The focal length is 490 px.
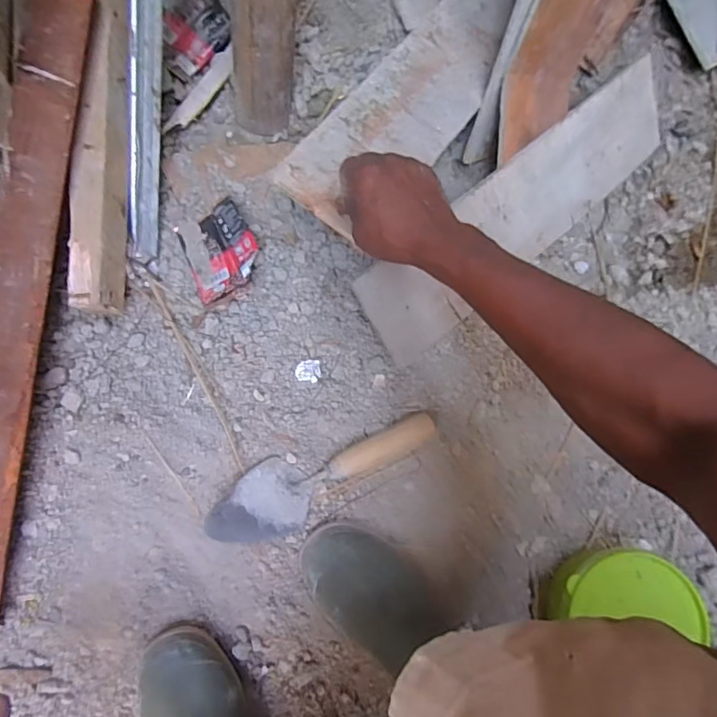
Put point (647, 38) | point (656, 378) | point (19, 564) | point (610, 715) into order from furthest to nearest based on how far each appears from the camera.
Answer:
1. point (647, 38)
2. point (19, 564)
3. point (656, 378)
4. point (610, 715)

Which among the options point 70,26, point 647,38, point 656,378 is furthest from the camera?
point 647,38

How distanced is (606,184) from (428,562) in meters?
0.553

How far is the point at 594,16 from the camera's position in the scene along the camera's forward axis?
0.568 metres

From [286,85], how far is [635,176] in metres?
0.504

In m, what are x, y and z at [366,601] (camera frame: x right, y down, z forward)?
(0.008, 0.273, 0.538)

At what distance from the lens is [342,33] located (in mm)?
650

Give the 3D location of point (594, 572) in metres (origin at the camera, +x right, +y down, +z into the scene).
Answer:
(0.273, 0.250, 0.575)

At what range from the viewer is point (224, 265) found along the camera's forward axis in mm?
572

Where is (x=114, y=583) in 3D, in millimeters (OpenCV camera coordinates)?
(-271, 250, 519)

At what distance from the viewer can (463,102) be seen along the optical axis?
57.9 centimetres

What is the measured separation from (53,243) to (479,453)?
53.7cm

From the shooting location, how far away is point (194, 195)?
0.586 metres

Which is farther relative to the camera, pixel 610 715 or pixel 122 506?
pixel 122 506

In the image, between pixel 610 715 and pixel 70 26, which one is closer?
pixel 610 715

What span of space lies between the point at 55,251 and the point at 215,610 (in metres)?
0.425

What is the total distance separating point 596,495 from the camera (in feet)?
2.179

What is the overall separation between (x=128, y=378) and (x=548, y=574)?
574 millimetres

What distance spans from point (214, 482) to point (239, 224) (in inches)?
11.80

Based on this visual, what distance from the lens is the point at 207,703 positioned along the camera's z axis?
0.476m

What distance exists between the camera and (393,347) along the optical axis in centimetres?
59.0

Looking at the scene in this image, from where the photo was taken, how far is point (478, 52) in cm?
60.8

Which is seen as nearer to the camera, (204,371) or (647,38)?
(204,371)
